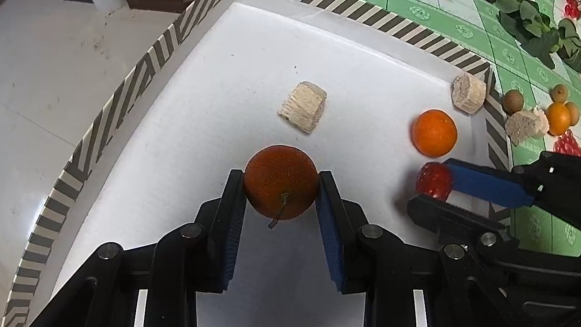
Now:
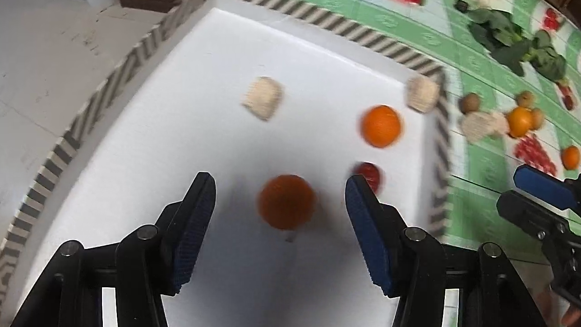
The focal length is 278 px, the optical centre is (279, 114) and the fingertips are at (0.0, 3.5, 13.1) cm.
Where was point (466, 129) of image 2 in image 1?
[510, 129]
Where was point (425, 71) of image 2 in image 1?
[470, 68]
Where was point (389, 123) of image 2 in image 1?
[444, 129]
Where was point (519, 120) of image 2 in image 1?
[559, 117]
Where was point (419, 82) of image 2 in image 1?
[465, 81]
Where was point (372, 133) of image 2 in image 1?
[426, 141]
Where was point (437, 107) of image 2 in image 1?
[485, 108]
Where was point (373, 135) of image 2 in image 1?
[427, 144]
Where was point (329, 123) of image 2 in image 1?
[377, 131]
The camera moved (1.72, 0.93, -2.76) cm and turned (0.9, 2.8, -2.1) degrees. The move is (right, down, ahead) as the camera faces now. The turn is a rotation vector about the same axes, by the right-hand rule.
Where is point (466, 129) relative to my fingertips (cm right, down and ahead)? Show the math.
Match in image 1: (510, 129)
Lens distortion: too large to triangulate
Depth ≈ 21.3 cm
Right of the camera ≈ 17.0 cm
Down from the camera ≈ 1.4 cm
Offset = (right, down, depth) − fingertips = (17.0, 1.4, 21.3) − (0.0, 3.5, 13.1) = (17.0, -2.1, 8.2) cm
Would the fingertips close on that exact spot? no
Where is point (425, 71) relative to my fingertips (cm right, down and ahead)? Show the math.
Match in image 1: (470, 68)
Lens distortion: too large to triangulate
Depth ≈ 21.9 cm
Right of the camera ≈ 12.8 cm
Down from the camera ≈ -3.8 cm
Offset = (right, down, depth) − fingertips = (12.8, -3.8, 21.9) − (0.0, 3.5, 13.1) = (12.8, -7.3, 8.8) cm
Would the fingertips close on that exact spot? no
